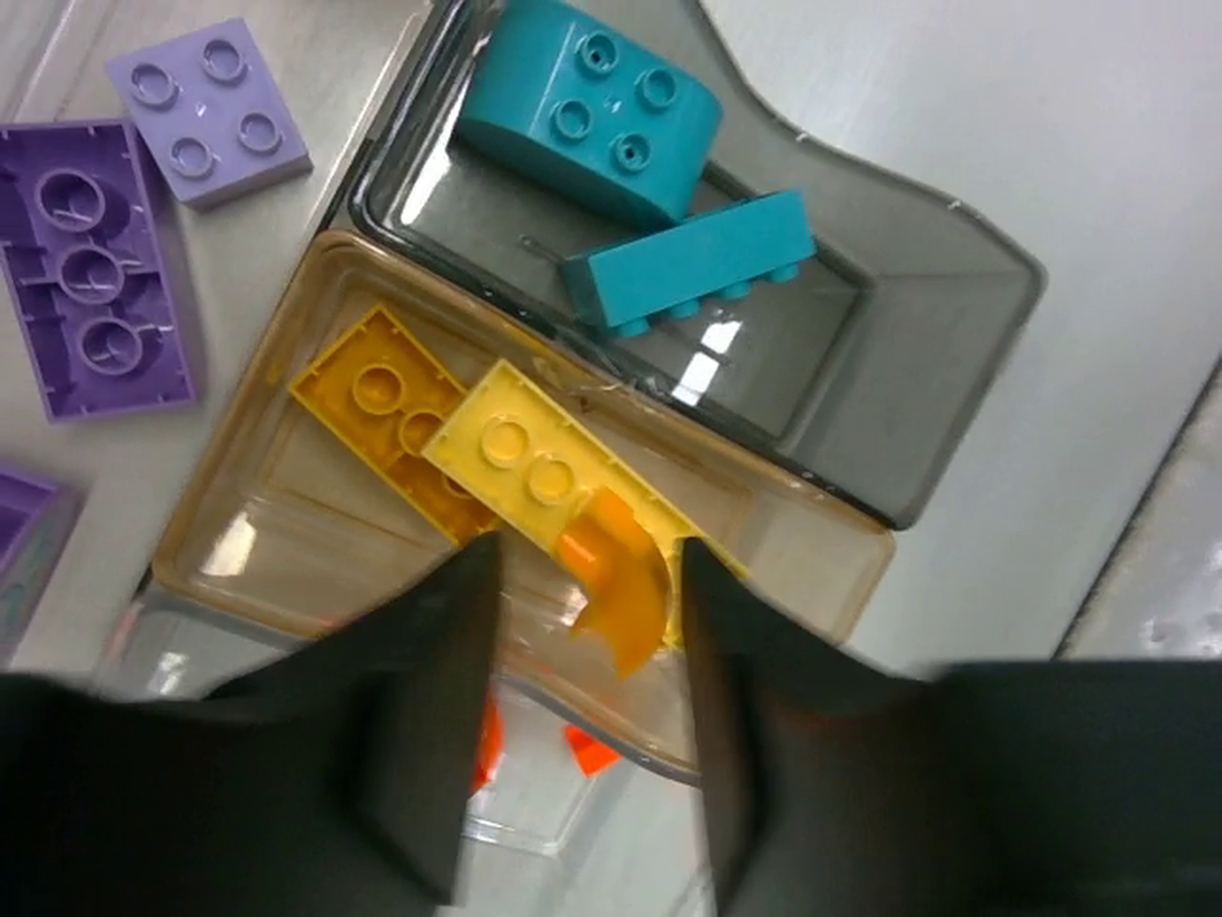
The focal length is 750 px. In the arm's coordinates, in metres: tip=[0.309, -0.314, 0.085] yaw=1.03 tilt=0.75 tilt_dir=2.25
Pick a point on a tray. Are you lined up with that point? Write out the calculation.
Tray: at (850, 373)
Going straight down, the gripper lands at: (535, 494)
Gap right in the picture ≈ 0.112 m
Gap up in the picture ≈ 0.027 m
Picture right, in the arm's axes = (cos(yaw), sin(yaw)) = (cos(1.03), sin(1.03)) = (0.515, 0.857)
Picture up, in the arm's axes = (-sin(yaw), cos(yaw)) = (-0.857, 0.515)
Move = gap right * picture right + gap up * picture up = 0.112 * (0.515, 0.857) + 0.027 * (-0.857, 0.515) = (0.035, 0.110) m
Target = tip + move = (0.309, -0.314) + (0.035, 0.110) = (0.344, -0.204) m
Distance to move = sqrt(0.035^2 + 0.110^2) = 0.115 m
Lined up (within 0.02 m)? 0.115 >= 0.02, so no
